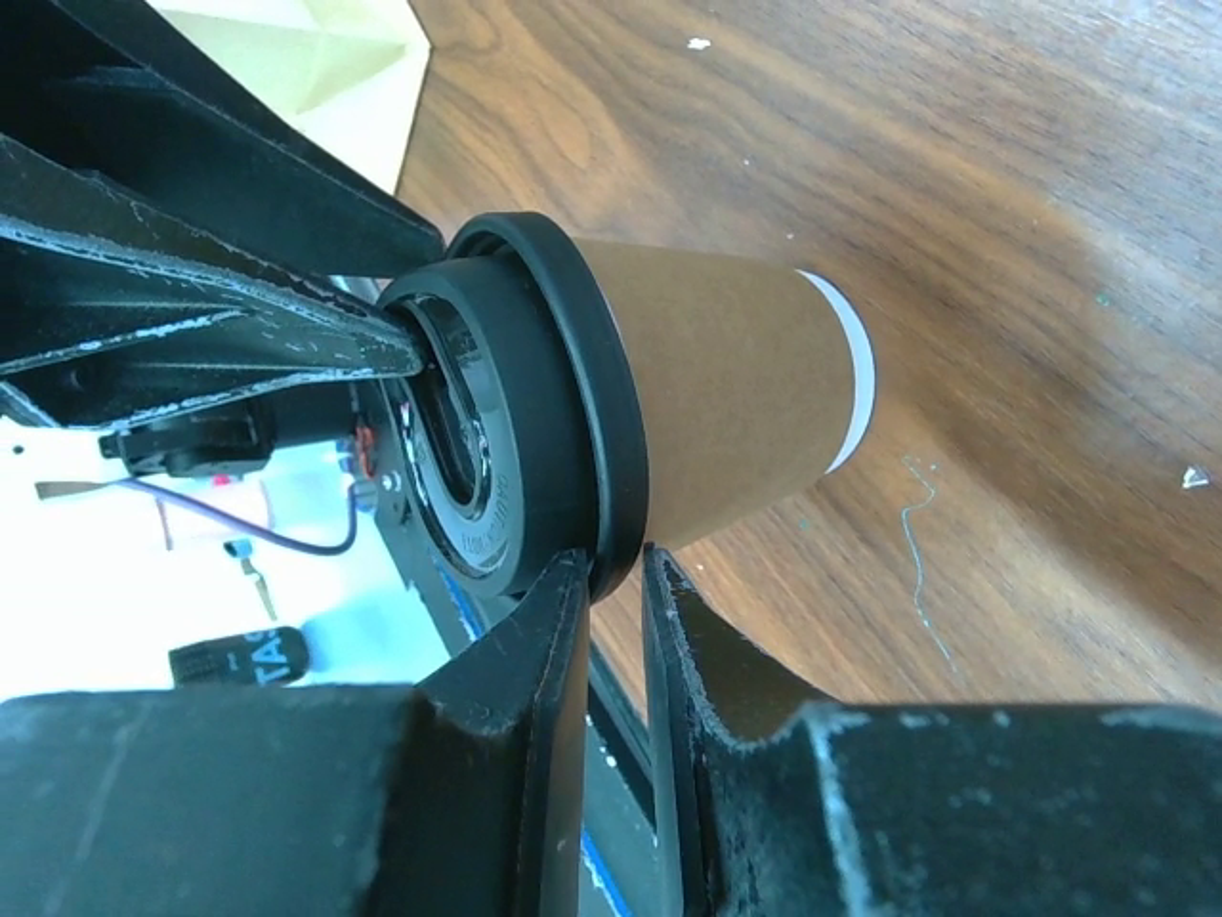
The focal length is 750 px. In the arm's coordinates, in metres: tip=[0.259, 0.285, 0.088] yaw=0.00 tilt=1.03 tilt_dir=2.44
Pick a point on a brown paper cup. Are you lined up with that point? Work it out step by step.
Brown paper cup: at (749, 352)
Spot straight below the gripper: (718, 529)
Gap right in the picture ≈ -0.001 m
Gap up in the picture ≈ 0.039 m
Picture right, in the arm's axes = (cos(yaw), sin(yaw)) = (cos(0.00), sin(0.00)) = (1.000, 0.000)
Picture up, in the arm's axes = (-sin(yaw), cos(yaw)) = (0.000, 1.000)
Move = gap right × picture right + gap up × picture up = -0.001 × (1.000, 0.000) + 0.039 × (0.000, 1.000) = (-0.001, 0.039) m
Target = tip + move = (0.259, 0.285) + (-0.001, 0.039) = (0.258, 0.324) m
Distance to move = √((-0.001)² + 0.039²) = 0.039 m
Lined up (within 0.02 m)? 0.039 ≥ 0.02, so no
